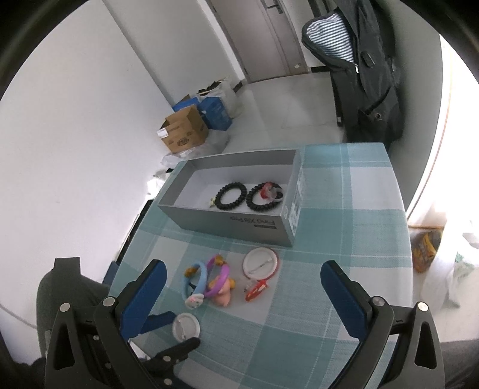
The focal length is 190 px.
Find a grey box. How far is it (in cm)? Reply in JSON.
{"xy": [185, 200], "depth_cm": 29.2}
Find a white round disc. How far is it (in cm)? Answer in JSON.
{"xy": [185, 327], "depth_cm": 17.9}
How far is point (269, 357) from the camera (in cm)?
13.4
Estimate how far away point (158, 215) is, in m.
0.34
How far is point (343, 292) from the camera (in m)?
0.07
